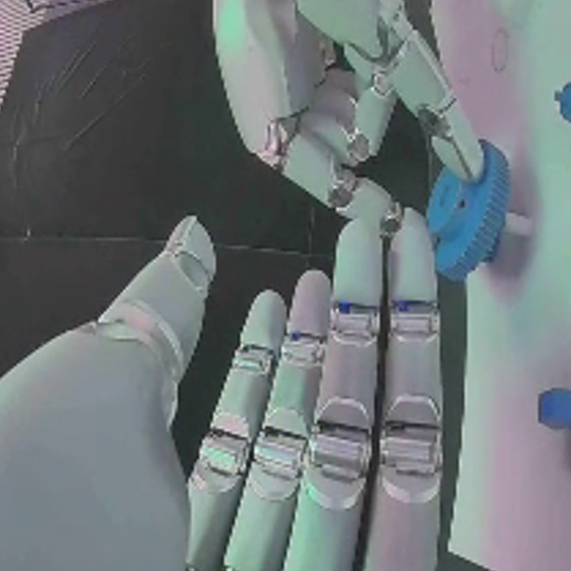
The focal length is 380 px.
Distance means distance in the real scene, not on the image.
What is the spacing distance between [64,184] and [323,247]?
603 millimetres

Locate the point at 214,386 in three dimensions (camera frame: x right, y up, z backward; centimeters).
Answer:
(-12.0, -14.0, -63.2)

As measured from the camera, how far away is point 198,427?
61.2 cm

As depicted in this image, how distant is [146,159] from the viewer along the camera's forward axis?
0.767 meters

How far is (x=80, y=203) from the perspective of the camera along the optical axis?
2.485 ft

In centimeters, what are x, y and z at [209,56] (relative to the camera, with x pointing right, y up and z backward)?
(-15.2, 43.9, -83.7)

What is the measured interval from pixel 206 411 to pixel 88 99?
2.313 feet

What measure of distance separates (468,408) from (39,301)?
0.808 metres

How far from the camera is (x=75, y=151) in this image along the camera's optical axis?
801mm

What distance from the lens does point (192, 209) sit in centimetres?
73.4

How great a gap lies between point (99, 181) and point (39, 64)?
50.5cm

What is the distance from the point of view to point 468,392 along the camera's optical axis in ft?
0.758

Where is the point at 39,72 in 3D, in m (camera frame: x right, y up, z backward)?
(-0.683, 0.557, -0.911)

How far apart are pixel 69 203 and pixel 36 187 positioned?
133 millimetres

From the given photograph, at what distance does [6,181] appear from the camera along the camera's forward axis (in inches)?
32.04

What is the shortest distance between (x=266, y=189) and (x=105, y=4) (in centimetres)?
74.7

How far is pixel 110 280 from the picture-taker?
69.7 centimetres

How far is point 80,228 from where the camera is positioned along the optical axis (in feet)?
2.423
